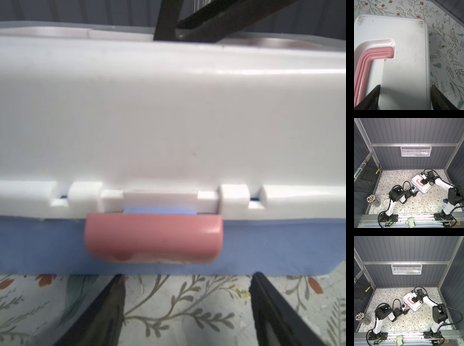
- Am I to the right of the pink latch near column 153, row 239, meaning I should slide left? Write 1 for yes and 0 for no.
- 1
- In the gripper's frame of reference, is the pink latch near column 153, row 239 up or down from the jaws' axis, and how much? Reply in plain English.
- In the wrist camera image, the vertical offset of the pink latch near column 153, row 239 from the gripper's pointing line is 3.4 cm up.
